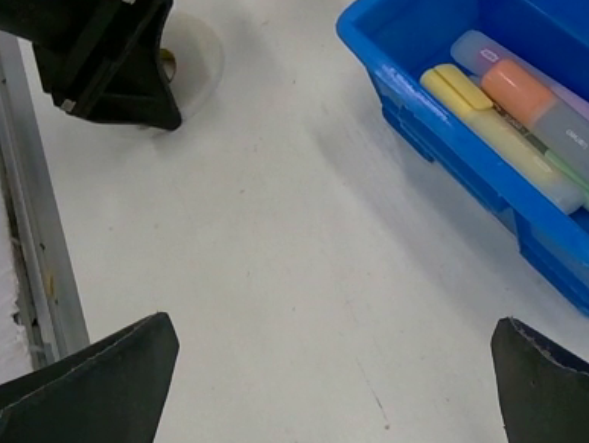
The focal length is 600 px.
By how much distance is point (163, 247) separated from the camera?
0.413 meters

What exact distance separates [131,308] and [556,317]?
0.265m

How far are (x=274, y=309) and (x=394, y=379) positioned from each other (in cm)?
8.7

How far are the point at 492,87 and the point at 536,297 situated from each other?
4.68 inches

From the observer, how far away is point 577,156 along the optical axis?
0.295 m

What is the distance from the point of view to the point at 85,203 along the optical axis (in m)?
0.459

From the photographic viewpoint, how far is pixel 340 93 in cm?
41.4

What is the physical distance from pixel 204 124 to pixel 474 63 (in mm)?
197

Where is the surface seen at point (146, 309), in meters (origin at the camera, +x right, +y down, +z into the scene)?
(-0.095, 0.058, 0.397)

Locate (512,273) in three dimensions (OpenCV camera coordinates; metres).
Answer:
(0.119, 0.028, 0.316)

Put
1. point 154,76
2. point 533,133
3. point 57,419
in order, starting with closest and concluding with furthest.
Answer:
point 57,419 → point 533,133 → point 154,76

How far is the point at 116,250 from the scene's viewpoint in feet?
1.405

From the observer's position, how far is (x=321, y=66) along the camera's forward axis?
0.431 metres

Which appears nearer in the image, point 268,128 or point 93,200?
point 268,128

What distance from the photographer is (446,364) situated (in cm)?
30.8

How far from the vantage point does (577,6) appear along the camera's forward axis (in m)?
0.366

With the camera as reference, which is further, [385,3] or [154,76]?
[154,76]

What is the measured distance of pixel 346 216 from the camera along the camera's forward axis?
1.216ft

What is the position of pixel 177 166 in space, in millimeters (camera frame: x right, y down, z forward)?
(-82, -38, 440)

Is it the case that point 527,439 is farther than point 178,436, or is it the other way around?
point 178,436

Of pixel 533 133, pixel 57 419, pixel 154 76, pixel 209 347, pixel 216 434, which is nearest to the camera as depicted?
pixel 57 419

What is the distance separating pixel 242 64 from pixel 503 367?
0.368 m

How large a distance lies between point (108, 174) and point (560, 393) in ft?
1.359
